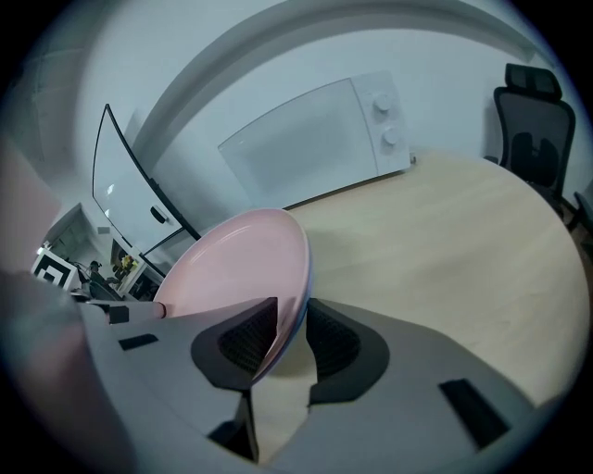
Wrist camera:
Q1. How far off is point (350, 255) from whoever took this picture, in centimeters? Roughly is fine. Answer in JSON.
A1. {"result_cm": 21}

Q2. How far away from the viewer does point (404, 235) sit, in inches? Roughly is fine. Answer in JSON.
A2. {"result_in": 7}

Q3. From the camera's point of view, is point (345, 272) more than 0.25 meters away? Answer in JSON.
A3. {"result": false}

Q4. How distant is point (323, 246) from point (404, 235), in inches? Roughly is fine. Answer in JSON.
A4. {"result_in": 5}

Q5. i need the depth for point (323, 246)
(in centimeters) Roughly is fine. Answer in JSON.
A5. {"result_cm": 25}

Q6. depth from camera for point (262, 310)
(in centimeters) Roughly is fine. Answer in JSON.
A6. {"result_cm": 8}

